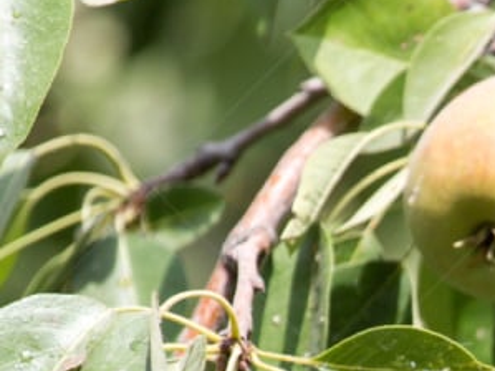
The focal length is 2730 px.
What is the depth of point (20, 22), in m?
0.710
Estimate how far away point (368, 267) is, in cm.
85.3
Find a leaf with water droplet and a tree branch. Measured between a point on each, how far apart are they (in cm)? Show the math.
Leaf with water droplet: at (403, 370), depth ≈ 71.6 cm
Tree branch: at (262, 227), depth ≈ 79.0 cm
Difference in the image plane ≈ 6.4 cm
Depth difference = 79.0 - 71.6 = 7.4 cm
Total distance = sqrt(difference in the image plane^2 + depth difference^2) = sqrt(6.4^2 + 7.4^2) = 9.8 cm
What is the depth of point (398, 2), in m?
0.873
